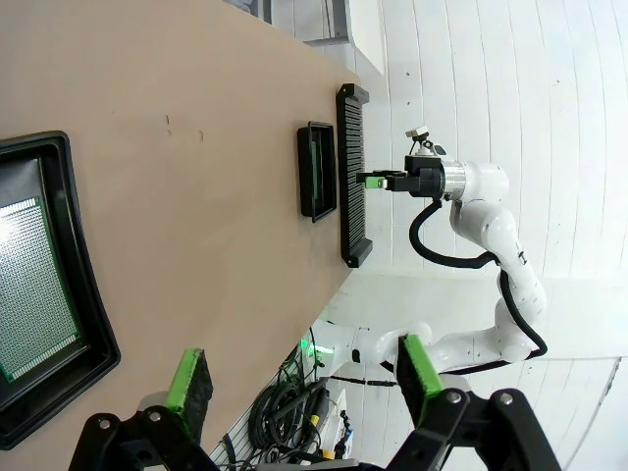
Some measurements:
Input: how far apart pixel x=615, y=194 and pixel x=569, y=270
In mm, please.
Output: 553 millimeters
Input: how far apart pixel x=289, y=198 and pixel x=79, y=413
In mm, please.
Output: 475 millimeters
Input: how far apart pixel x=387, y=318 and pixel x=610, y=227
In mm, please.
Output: 1555 millimeters
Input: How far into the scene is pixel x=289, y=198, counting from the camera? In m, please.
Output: 0.621 meters
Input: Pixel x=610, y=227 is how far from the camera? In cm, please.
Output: 159.4 centimeters
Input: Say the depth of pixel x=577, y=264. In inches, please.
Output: 67.7 inches
